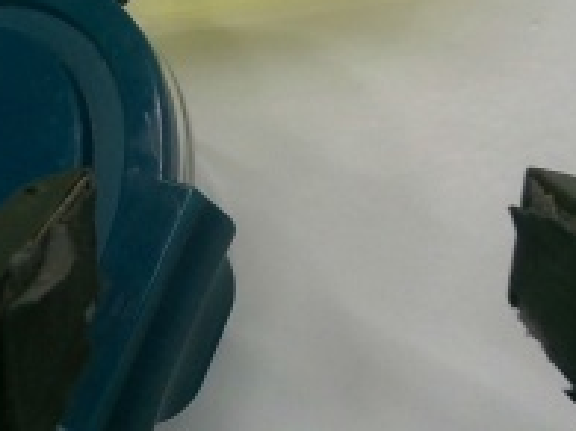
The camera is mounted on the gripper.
Prompt: Identify the one closer to the camera: the surface at (521, 293) or the surface at (211, 98).
Response: the surface at (521, 293)

Prompt: How far into the scene is the surface at (391, 19), counting from the camera?
Response: approx. 21.3 cm

Prompt: i need the depth for the surface at (140, 382)
Response: approx. 12.1 cm

Prompt: Check which of the surface at (270, 394) and the surface at (181, 222) is farther from the camera.
Response: the surface at (270, 394)

